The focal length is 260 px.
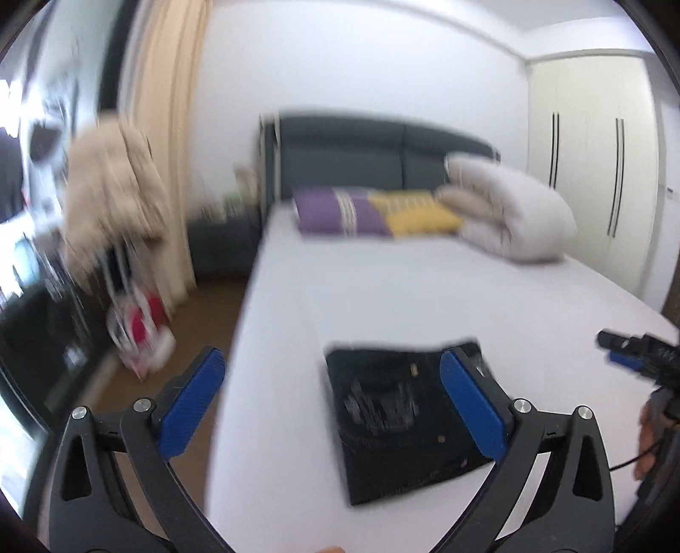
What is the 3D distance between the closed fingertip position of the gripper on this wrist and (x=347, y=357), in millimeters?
404

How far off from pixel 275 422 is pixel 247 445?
0.222 feet

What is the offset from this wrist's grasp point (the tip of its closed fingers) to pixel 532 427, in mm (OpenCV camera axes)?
(60, 11, -79)

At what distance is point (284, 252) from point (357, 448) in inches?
36.76

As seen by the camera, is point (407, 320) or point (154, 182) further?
point (154, 182)

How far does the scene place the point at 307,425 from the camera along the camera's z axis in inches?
15.95

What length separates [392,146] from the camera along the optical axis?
1.999m

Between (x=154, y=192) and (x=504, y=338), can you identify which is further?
(x=154, y=192)

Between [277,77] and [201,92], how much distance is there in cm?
63.8

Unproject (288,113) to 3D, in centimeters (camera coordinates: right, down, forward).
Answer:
(-35.2, -127.4, 177.1)

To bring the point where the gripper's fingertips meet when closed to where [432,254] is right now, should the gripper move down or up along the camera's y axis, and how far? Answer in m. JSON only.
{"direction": "up", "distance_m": 0.140}

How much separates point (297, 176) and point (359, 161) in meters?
0.523

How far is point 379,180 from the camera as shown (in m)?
2.099

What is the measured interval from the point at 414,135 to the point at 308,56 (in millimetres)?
1115

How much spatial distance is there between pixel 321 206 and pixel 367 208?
0.259 m

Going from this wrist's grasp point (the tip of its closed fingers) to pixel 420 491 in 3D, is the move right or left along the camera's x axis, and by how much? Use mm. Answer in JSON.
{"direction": "right", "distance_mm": 133}

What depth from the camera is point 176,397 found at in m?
0.069

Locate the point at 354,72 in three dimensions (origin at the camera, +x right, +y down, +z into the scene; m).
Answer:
(0.171, -1.648, 1.665)

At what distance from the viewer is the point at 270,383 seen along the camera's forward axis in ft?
1.607

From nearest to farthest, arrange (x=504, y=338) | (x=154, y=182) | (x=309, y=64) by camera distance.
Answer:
(x=504, y=338)
(x=154, y=182)
(x=309, y=64)

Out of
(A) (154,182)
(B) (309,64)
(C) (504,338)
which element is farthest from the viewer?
(B) (309,64)

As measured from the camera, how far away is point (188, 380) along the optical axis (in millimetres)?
79

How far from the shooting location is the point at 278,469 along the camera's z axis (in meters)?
0.321

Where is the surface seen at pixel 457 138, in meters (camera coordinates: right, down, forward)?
(1.105, -1.226, 1.932)

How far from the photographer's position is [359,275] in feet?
3.175

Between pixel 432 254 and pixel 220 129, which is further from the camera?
pixel 220 129

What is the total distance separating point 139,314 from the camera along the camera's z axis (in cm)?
127.3
